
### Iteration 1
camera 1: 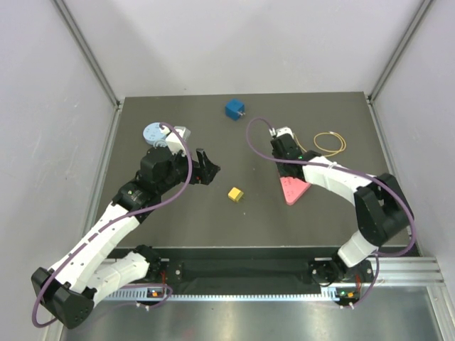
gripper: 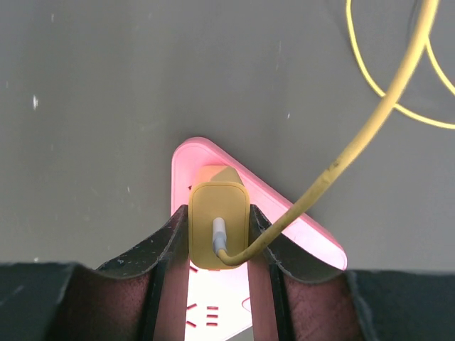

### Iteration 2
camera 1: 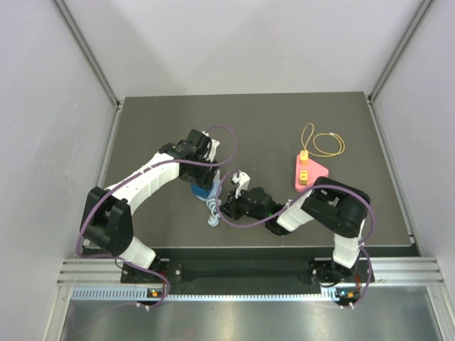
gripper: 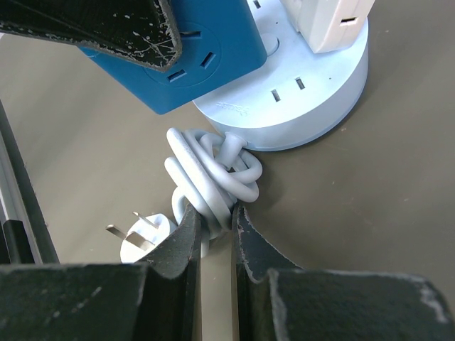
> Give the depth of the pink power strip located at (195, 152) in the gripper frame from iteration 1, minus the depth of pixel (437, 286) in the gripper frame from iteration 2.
4.7 centimeters
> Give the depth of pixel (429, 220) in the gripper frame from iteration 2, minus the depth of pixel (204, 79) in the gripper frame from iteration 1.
-6.4 centimeters
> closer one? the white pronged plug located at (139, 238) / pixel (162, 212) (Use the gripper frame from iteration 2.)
the white pronged plug located at (139, 238)
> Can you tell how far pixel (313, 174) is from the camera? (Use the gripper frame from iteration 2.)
15.2 centimeters
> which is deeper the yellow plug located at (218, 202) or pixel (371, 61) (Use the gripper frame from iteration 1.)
pixel (371, 61)
